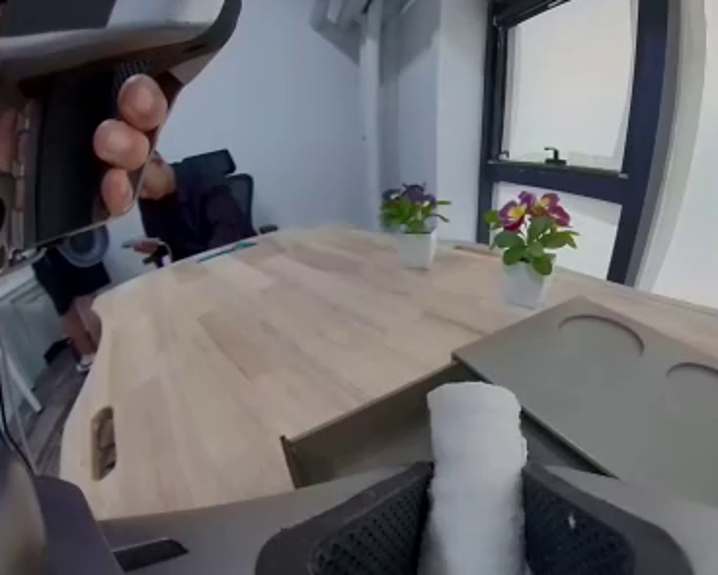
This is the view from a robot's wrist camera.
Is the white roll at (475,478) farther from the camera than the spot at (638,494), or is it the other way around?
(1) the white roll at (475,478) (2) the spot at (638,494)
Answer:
1
